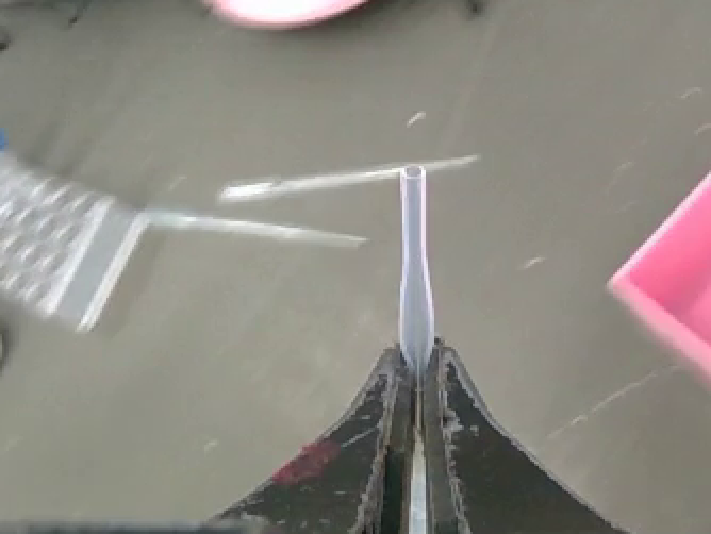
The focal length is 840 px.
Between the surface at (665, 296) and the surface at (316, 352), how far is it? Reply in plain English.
Measured point to point, the surface at (316, 352) and the surface at (665, 296) are 18.6 centimetres apart.
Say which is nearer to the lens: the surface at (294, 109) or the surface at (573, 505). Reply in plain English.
Weighing the surface at (294, 109) against the surface at (573, 505) for camera distance, the nearer is the surface at (573, 505).
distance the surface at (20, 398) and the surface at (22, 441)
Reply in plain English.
Measured point to point, the surface at (20, 398) and the surface at (22, 441) are 2.7 centimetres apart.
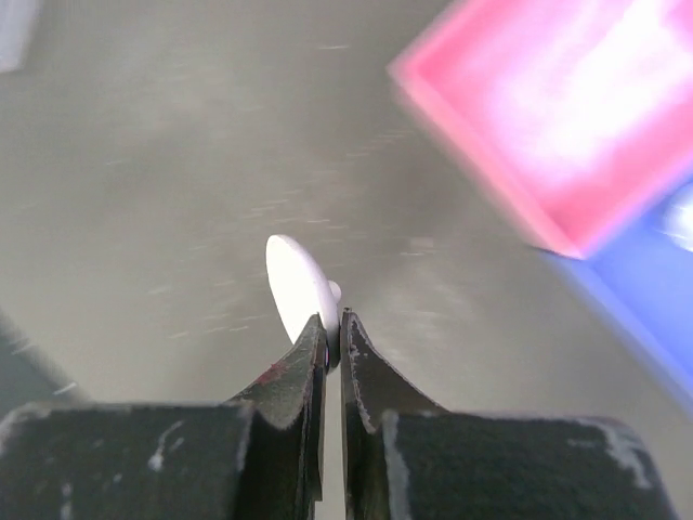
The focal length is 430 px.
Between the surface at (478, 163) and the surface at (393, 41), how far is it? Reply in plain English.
Measured point to point, the surface at (393, 41) and the surface at (478, 163) are 10.8 centimetres apart.
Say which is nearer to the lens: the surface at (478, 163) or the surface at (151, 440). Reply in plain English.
Weighing the surface at (478, 163) against the surface at (151, 440) for camera distance, the nearer is the surface at (151, 440).
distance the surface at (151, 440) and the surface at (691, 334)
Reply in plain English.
Measured point to point, the surface at (151, 440) and the surface at (691, 334) are 38.1 centimetres apart.
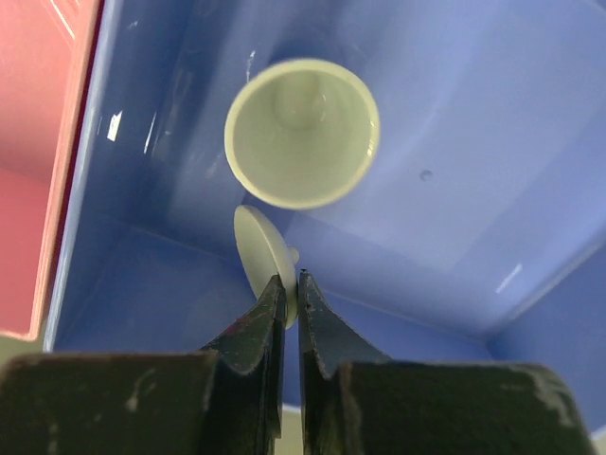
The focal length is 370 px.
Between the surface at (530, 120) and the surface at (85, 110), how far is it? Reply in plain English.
Measured point to point, the surface at (85, 110) and the surface at (530, 120) are 15.6 centimetres apart.
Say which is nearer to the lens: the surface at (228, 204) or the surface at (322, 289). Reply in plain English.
Weighing the surface at (228, 204) against the surface at (322, 289) for camera distance, the nearer is the surface at (228, 204).
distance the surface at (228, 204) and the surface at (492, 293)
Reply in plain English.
Measured point to point, the surface at (228, 204) and the surface at (492, 293) are 15.4 centimetres apart.
